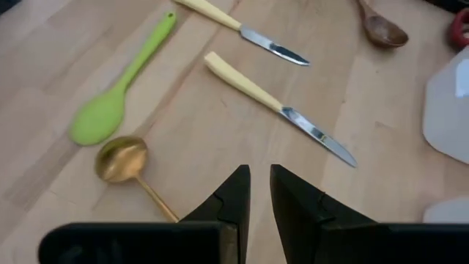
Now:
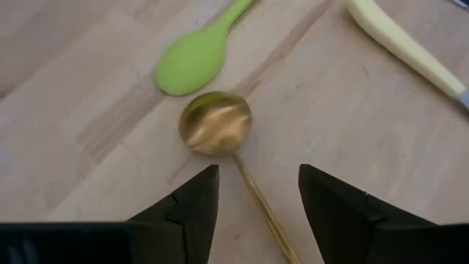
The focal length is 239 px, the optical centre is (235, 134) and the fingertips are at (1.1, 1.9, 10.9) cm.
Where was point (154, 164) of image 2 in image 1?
[78, 199]
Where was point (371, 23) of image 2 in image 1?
[221, 73]
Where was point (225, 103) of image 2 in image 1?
[128, 144]
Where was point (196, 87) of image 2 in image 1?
[104, 136]
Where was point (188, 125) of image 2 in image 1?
[102, 165]
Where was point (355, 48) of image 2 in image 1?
[216, 90]
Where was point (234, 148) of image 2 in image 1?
[138, 174]
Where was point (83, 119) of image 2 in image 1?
[8, 178]
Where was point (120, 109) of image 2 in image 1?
[42, 164]
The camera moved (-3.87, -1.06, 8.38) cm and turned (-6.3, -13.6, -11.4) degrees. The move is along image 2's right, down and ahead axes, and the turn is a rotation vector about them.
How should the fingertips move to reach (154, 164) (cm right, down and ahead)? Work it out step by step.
In image 1: (78, 199)
Lens distortion: small
Corrected for the turn = (78, 199) rotated by (6.3, 13.6, 11.4) degrees = (145, 143)
Parallax in y = 143 - 164 = -21 px
Pixels from centre = 143 - 134 = 9 px
Depth = (focal length * move down - pixels from centre * move ahead) / parallax = (239 * (-1.06) - 9 * 8.38) / (-21) = (-253.34 - 75.42) / (-21) = -328.76 / (-21) = 15.7 cm
Right of the camera = (x - centre x) * depth / focal length = (154 - 235) * 15.7 / 239 = -5.3 cm
Down from the camera = (y - centre y) * depth / focal length = (164 - 134) * 15.7 / 239 = 2.0 cm
Offset = (right, down, depth) - fingertips = (-5.3, 2.0, 15.7) - (1.1, 1.9, 10.9) = (-6.4, 0.1, 4.8) cm
Would closing now pinch that exact spot? no
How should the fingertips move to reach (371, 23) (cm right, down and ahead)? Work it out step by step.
In image 1: (221, 73)
Lens distortion: small
Corrected for the turn = (221, 73) rotated by (6.3, 13.6, 11.4) degrees = (294, 47)
Parallax in x = 294 - 371 = -77 px
Pixels from centre = 294 - 235 = 59 px
Depth = (focal length * move right - pixels from centre * move ahead) / parallax = (239 * (-3.87) - 59 * 8.38) / (-77) = (-924.93 - 494.42) / (-77) = -1419.35 / (-77) = 18.4 cm
Right of the camera = (x - centre x) * depth / focal length = (371 - 235) * 18.4 / 239 = 10.5 cm
Down from the camera = (y - centre y) * depth / focal length = (23 - 134) * 18.4 / 239 = -8.5 cm
Offset = (right, down, depth) - fingertips = (10.5, -8.5, 18.4) - (1.1, 1.9, 10.9) = (9.4, -10.4, 7.5) cm
Would closing now pinch that exact spot? no
